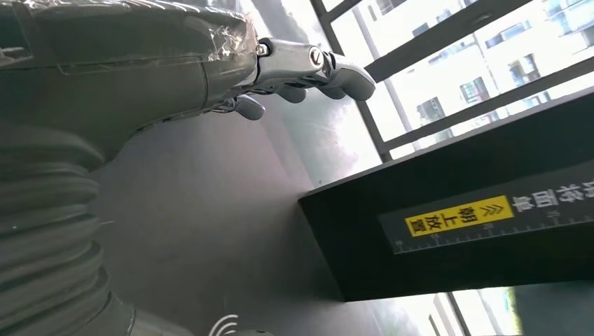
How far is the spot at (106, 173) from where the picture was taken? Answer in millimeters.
212 millimetres
